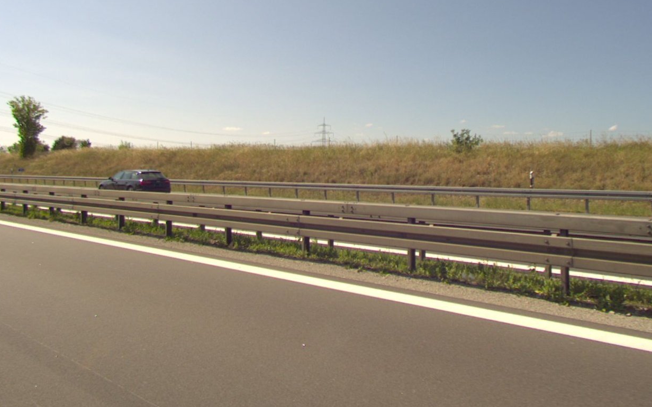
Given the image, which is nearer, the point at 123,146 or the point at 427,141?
the point at 427,141

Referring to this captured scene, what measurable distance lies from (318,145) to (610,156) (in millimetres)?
18169

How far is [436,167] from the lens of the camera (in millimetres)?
26914

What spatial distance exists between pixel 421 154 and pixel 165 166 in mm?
22834

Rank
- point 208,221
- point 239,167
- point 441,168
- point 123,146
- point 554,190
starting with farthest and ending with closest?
point 123,146 > point 239,167 > point 441,168 > point 554,190 > point 208,221

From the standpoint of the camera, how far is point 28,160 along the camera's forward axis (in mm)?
65010

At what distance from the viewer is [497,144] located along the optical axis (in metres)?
29.5

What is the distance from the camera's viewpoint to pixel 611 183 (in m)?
20.6

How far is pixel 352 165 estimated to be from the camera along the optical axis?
30545mm

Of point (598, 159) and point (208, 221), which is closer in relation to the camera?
point (208, 221)

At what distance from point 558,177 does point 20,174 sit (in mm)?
50833

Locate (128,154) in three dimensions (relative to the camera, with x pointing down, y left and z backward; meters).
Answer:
(-4.73, 19.26, -51.47)

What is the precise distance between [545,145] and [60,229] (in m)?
21.6

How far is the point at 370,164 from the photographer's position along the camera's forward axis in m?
30.1

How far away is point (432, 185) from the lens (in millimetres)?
25554

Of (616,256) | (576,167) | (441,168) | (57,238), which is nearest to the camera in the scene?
(616,256)

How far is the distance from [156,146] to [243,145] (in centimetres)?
1314

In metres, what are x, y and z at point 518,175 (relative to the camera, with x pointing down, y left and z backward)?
(-1.25, -8.54, -23.36)

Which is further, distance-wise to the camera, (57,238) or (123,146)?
(123,146)

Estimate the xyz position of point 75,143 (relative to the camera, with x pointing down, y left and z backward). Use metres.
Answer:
(-7.13, 30.24, -63.52)

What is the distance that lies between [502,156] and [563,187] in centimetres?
440

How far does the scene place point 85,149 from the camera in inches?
2446

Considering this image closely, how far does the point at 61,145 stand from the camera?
64854 mm
